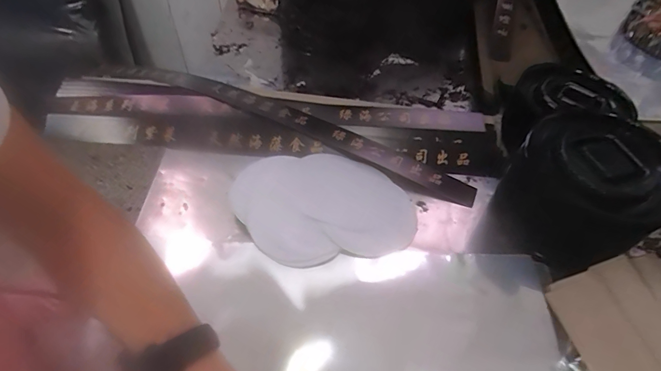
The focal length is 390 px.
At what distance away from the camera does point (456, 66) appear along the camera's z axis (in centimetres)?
69.8

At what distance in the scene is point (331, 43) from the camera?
27.25 inches

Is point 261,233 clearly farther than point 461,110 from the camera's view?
No

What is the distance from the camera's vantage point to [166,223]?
48.7cm

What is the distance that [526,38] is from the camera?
0.709 m

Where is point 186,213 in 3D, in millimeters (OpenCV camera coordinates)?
(-186, 36, 499)

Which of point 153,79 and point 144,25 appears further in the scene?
point 144,25

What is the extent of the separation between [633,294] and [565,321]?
6.8cm

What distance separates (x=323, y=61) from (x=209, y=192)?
343mm

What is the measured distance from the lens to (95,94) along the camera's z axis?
1.993ft

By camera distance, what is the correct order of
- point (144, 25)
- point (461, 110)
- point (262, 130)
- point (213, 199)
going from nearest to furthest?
point (213, 199)
point (262, 130)
point (461, 110)
point (144, 25)

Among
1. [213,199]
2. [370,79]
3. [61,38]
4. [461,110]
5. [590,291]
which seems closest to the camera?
[590,291]

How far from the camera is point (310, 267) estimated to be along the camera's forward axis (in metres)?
0.452

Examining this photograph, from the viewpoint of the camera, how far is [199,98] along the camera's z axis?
594 mm

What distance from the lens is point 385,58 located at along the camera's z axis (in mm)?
731

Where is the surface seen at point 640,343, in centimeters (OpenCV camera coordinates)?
(28.6, 14.6, 35.6)

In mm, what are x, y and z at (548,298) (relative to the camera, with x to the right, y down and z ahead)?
(237, 123, 418)

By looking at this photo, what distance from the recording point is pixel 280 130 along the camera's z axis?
0.562 metres

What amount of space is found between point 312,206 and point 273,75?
1.024 feet

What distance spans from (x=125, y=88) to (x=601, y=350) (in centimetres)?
71.1

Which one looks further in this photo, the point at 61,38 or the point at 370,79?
the point at 61,38

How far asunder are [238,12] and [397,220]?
60.4 centimetres

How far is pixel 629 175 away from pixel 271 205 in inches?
15.53
